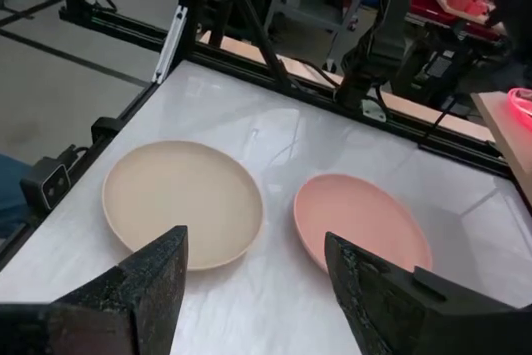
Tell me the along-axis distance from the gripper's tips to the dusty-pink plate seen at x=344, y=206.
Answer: Looks like 33.7 centimeters.
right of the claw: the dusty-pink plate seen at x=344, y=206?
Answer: Yes
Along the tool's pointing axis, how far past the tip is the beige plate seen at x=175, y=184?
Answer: Approx. 30.3 centimeters.
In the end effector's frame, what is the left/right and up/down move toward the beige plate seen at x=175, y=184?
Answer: The sideways and vertical offset from the gripper's axis to the beige plate seen at x=175, y=184 is 7.1 centimeters left and 9.7 centimeters down.
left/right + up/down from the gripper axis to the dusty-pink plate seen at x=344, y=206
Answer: It's 17.0 centimeters right and 14.5 centimeters down in the gripper's frame.
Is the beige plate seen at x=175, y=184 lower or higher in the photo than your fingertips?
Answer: In the photo, the beige plate seen at x=175, y=184 appears higher than the fingertips.
